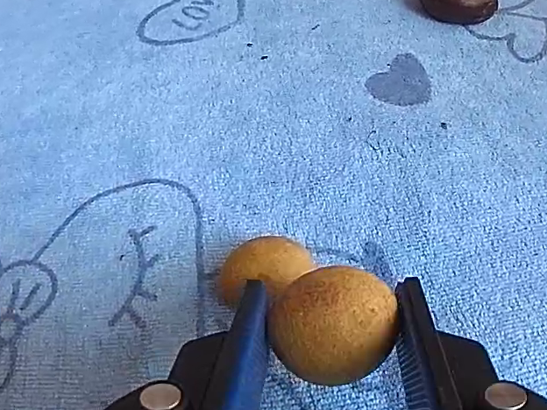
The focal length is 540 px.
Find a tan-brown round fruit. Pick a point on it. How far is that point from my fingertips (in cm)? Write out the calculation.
Where the fingertips would meet: at (331, 297), depth: about 13.1 cm
Tan-brown round fruit: at (335, 320), depth: about 10.3 cm
Ahead = object depth - fingertip depth = 10.3 - 13.1 = -2.8 cm
Right of the fingertips: about 0.1 cm
Down from the fingertips: about -0.2 cm
Straight-line distance = sqrt(ahead^2 + right^2 + down^2) = sqrt((-2.8)^2 + 0.1^2 + (-0.2)^2) = 2.8 cm
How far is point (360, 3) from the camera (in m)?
0.295
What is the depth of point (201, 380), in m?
0.083
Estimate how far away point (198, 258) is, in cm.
17.4
